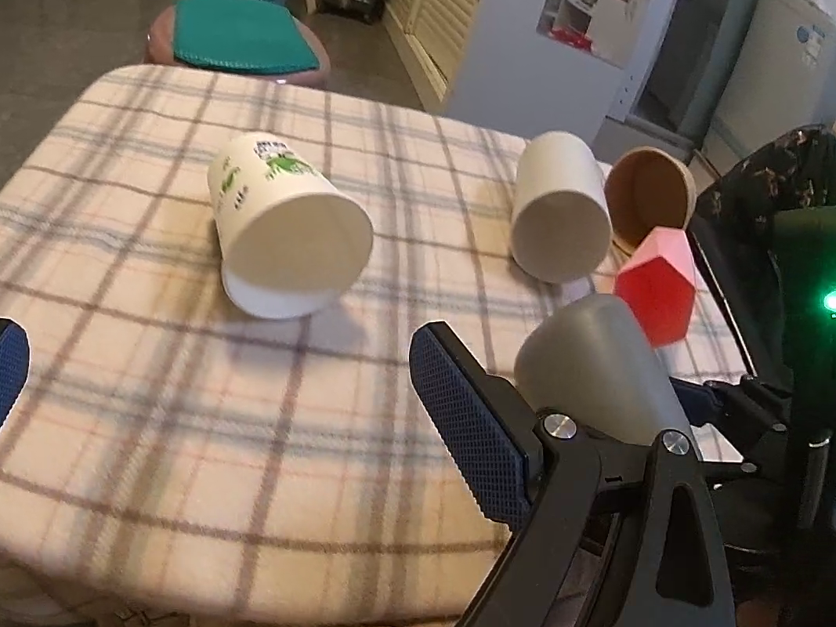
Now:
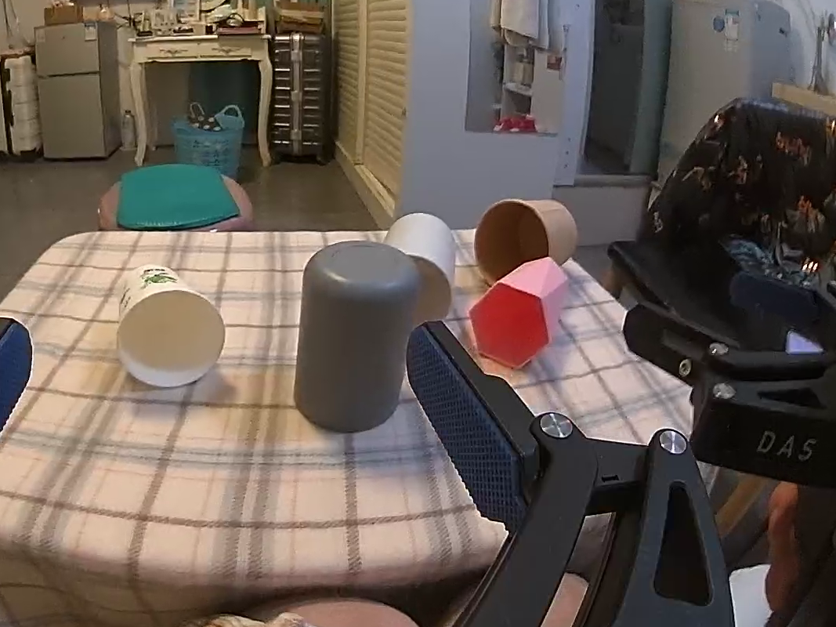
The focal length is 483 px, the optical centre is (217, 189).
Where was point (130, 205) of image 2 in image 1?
[189, 36]
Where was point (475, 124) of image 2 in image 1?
[542, 28]
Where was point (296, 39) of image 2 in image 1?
out of view
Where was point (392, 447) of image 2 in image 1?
hidden
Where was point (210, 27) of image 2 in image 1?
out of view
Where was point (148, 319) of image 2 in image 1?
[279, 230]
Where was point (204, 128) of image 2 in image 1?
out of view
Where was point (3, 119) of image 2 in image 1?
out of view
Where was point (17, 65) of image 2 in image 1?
out of view
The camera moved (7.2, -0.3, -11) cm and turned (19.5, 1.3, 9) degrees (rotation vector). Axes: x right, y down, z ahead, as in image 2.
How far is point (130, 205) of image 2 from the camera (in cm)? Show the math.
In image 1: (189, 36)
Lens distortion: small
Corrected for the turn = (189, 36) rotated by (-19.5, -1.3, -9) degrees = (169, 211)
Parallax in x = 169 − 130 = 39 px
Pixels from centre = 169 − 217 = -48 px
Depth = (focal length × move right − pixels from centre × move ahead) ÷ parallax = (483 × 7.2 − (-48) × (-11)) ÷ 39 = (3477.6 − 528) ÷ 39 = 2949.6 ÷ 39 = 75.6 cm
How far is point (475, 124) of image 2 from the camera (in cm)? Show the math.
In image 1: (542, 28)
Lens distortion: too large to triangulate
Depth by eye ≈ 139.7 cm
